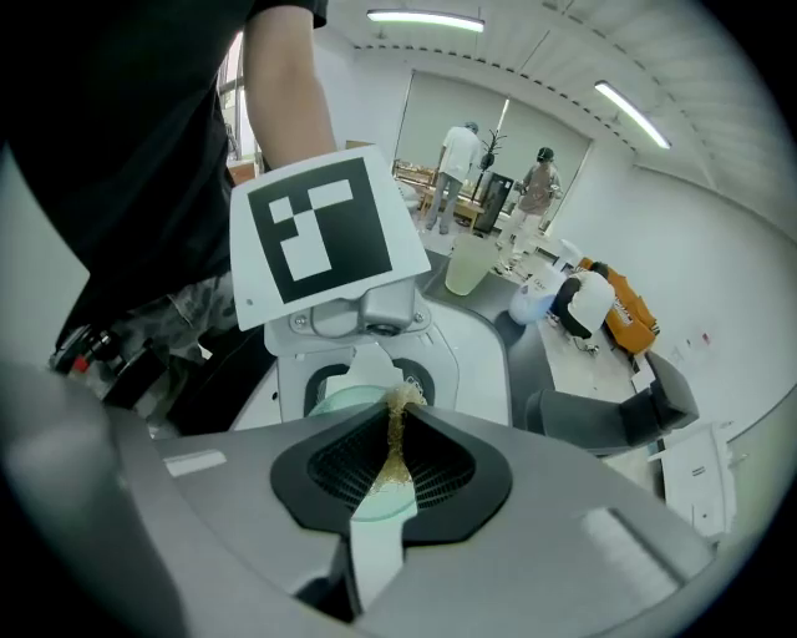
**Could you tell me whether the cup located at (475, 253) would fit into a gap 4.7 in wide? Yes or no?**
yes

**How far back from the lens is the cup located at (475, 253)? No need to be exact.**
approximately 12 in

**Give the true size of the cup located at (475, 253) along its longest axis. No need to be exact.**
approximately 4 in

